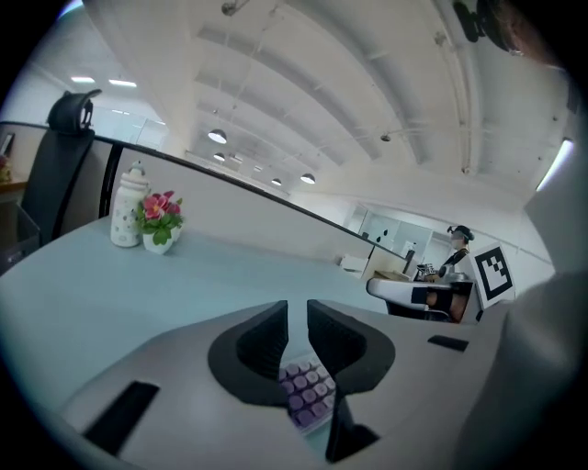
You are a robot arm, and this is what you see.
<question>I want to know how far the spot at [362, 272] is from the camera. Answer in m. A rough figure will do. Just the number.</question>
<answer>1.1</answer>
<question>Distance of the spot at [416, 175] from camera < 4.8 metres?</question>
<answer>Yes</answer>
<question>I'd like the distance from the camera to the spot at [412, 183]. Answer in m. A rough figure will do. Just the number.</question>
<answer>2.9</answer>
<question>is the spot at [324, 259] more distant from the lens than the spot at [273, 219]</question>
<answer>Yes</answer>
